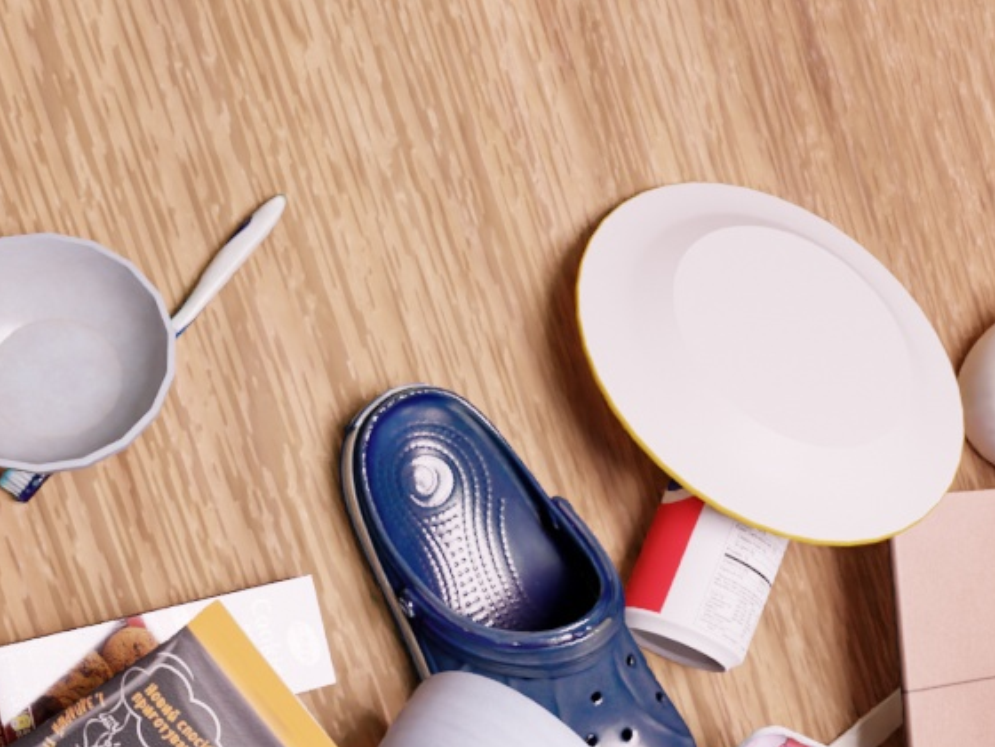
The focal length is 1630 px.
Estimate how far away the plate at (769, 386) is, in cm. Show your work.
Endpoints: (585, 359), (950, 359)
Real span ≈ 19.0 cm
Apparent span = 950 - 585 = 365 px
Distance = focal length * real span / apparent span = 1630 * 19.0 / 365 = 84.8 cm
